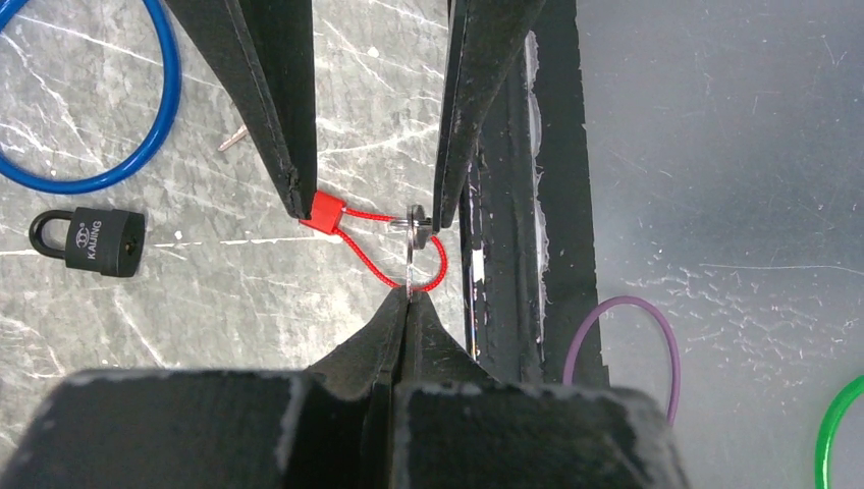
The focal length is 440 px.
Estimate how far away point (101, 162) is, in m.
0.391
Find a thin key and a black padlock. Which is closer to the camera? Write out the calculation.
Thin key: pixel (232, 142), depth ≈ 39.8 cm
Black padlock: pixel (103, 249), depth ≈ 36.2 cm
Comparison: 36.2 < 39.8
Closer: black padlock
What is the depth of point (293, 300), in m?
0.399
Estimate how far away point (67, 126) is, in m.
0.390
